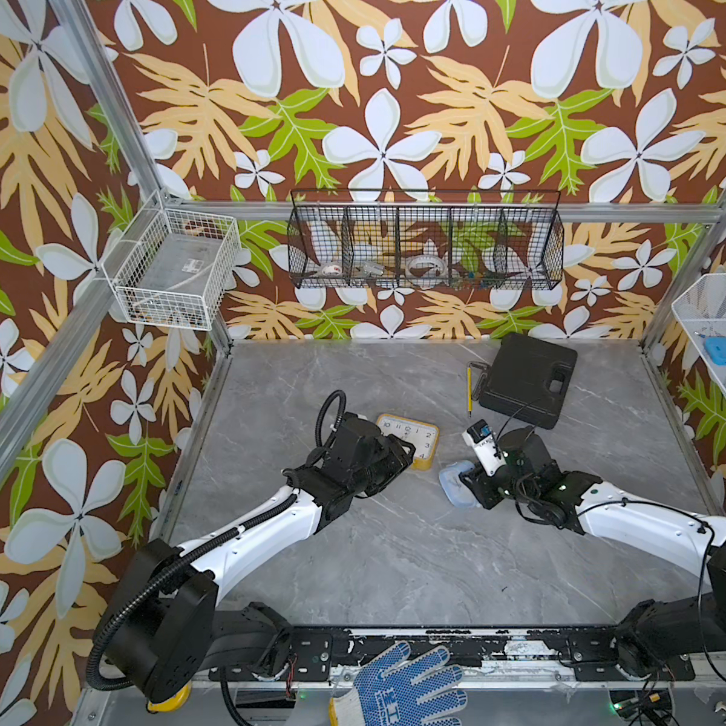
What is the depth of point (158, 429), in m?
0.96
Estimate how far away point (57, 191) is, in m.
0.68
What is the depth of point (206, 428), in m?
1.07
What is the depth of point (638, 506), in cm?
55.2
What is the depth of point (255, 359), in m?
1.20
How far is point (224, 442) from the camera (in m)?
1.03
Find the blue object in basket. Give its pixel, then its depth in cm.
(722, 350), 84.9 cm
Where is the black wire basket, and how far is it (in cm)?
(348, 238), 98.1 cm
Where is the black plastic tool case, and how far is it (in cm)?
(527, 379), 106.9 cm
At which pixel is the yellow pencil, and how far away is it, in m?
(470, 376), 1.150 m
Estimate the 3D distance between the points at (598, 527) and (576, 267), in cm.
70.6
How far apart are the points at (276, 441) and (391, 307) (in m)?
0.45
